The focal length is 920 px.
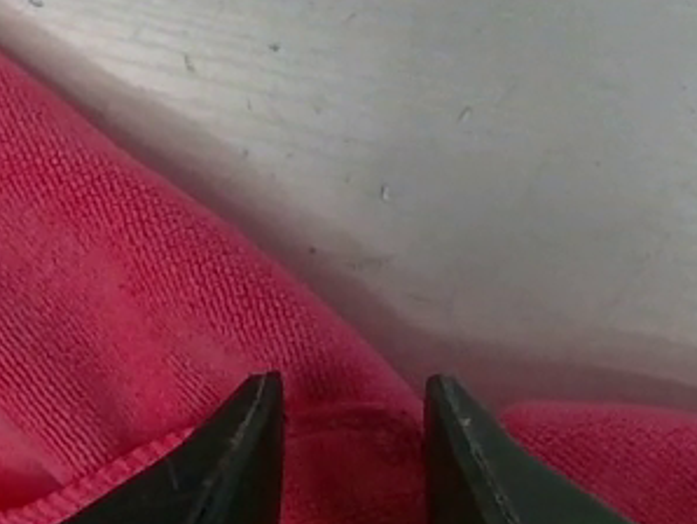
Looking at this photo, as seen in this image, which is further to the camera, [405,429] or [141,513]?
[405,429]

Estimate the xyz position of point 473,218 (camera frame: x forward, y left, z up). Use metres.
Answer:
(0.161, -0.022, 0.007)

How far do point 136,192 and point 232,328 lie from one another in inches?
1.11

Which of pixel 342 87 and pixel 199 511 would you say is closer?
pixel 199 511

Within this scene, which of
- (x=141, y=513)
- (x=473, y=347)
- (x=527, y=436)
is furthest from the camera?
(x=473, y=347)

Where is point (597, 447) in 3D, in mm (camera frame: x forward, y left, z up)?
(145, -40, -30)

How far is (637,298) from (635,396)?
20mm

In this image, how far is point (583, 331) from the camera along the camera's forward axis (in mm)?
164

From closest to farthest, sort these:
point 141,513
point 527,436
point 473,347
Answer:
1. point 141,513
2. point 527,436
3. point 473,347

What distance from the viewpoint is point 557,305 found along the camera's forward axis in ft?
0.534

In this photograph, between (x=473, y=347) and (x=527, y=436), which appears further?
(x=473, y=347)

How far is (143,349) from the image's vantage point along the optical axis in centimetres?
16.2

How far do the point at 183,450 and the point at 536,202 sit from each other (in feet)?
0.257

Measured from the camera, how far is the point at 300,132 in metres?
0.162

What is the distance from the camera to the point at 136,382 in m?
0.165

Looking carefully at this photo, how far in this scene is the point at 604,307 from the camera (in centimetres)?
16.1

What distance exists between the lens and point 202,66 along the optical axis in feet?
0.533

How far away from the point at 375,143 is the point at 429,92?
0.013 metres

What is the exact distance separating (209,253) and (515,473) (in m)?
0.075

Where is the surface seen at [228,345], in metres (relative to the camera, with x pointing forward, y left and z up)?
(0.157, 0.020, -0.014)

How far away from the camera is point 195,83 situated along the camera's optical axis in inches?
6.45

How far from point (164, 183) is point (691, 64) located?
0.089 m

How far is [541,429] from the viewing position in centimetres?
14.8
